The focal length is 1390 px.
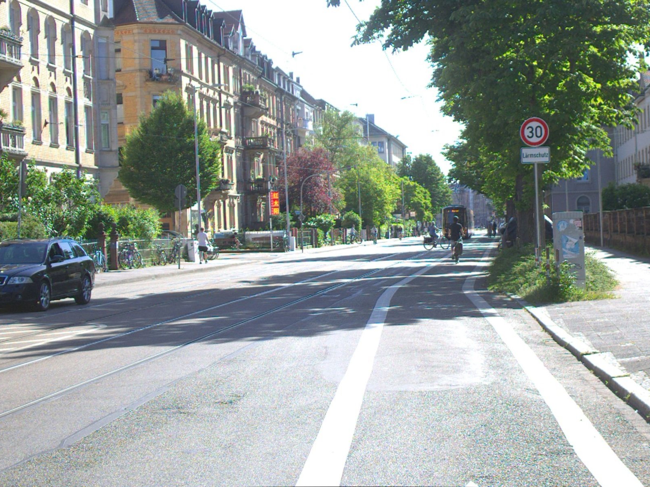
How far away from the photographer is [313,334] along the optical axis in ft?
63.8

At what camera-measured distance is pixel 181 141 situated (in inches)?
3100

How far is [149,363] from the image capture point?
1620 cm

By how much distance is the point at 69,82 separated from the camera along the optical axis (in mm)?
67549

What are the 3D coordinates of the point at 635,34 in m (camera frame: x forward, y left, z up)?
(28.90, -6.49, 4.34)

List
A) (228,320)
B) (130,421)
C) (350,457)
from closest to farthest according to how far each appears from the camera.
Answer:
(350,457)
(130,421)
(228,320)

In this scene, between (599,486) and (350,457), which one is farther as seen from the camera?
(350,457)

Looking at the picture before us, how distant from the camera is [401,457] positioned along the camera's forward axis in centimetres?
919

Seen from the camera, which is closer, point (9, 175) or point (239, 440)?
point (239, 440)

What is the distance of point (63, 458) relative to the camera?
31.4 feet

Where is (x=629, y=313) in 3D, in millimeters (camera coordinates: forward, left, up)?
(20440, -4489, -1024)

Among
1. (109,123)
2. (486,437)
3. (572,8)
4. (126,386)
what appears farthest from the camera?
(109,123)

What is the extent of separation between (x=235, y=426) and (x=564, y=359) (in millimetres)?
5851

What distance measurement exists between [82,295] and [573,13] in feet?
38.8

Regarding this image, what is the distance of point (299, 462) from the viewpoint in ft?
29.5

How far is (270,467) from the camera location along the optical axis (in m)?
8.99

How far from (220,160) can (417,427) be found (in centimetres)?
6856

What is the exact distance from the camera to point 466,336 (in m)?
18.1

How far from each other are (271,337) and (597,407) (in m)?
7.79

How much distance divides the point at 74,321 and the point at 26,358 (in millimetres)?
7020

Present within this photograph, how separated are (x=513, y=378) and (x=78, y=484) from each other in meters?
6.16

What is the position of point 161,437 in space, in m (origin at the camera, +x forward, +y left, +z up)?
(10.34, 1.21, -1.43)

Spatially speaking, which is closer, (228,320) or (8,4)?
(228,320)
